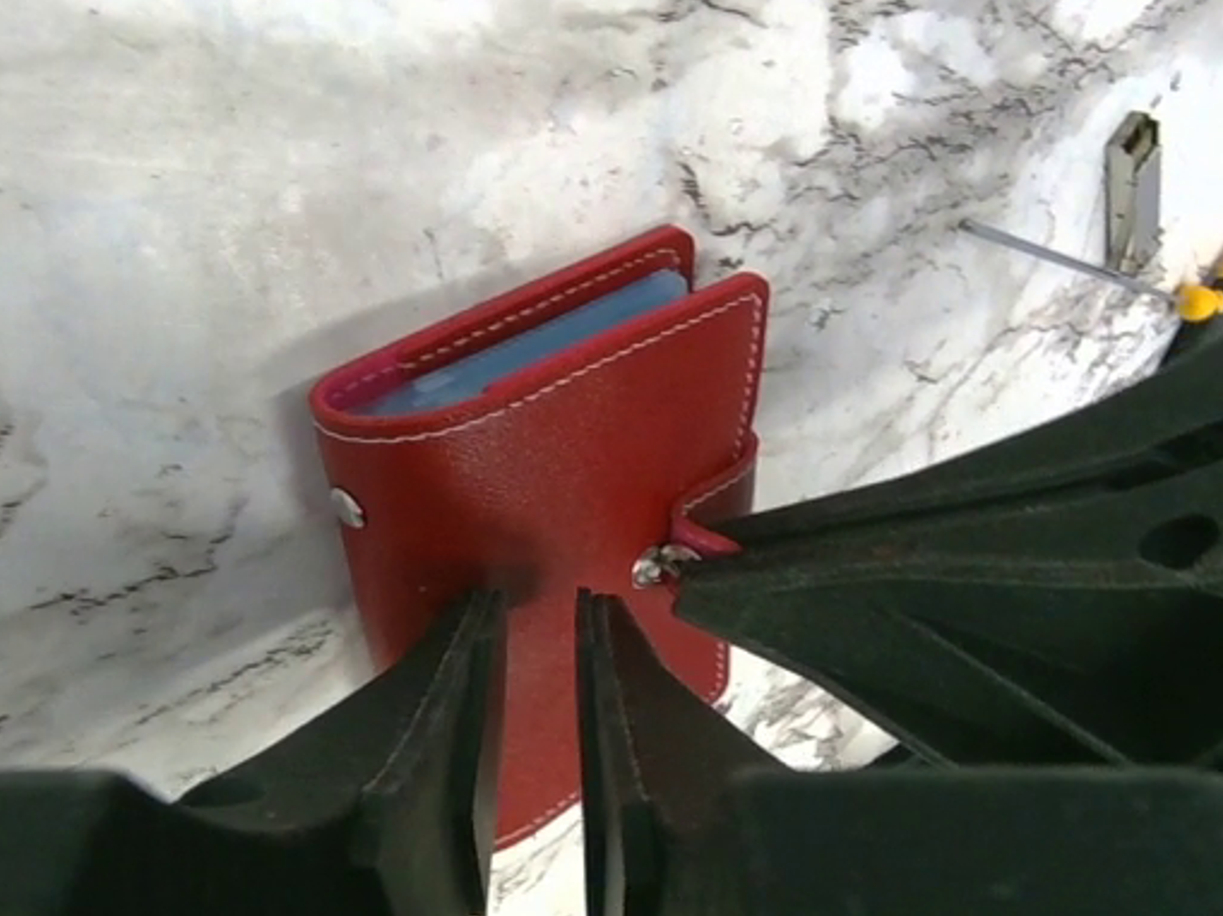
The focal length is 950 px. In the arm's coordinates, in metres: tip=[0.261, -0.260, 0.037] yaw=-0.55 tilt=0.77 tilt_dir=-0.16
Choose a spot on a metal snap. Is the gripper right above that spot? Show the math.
Metal snap: pixel (652, 563)
Going straight down, the gripper lands at: (516, 596)
Offset right in the picture ~ 0.029 m
Offset up in the picture ~ -0.008 m, ignoring height (the point only appears above the landing spot because of the viewpoint)
Picture right, in the arm's axes = (cos(yaw), sin(yaw)) = (cos(-0.55), sin(-0.55)) = (0.853, -0.523)
Picture up, in the arm's axes = (-sin(yaw), cos(yaw)) = (0.523, 0.853)
Move = offset right * picture right + offset up * picture up = 0.029 * (0.853, -0.523) + (-0.008) * (0.523, 0.853) = (0.021, -0.022) m
Goal = tip + move = (0.261, -0.260) + (0.021, -0.022) = (0.282, -0.282) m
Distance to move = sqrt(0.021**2 + (-0.022)**2) = 0.030 m
Lined up (within 0.02 m)? 0.030 >= 0.02, so no
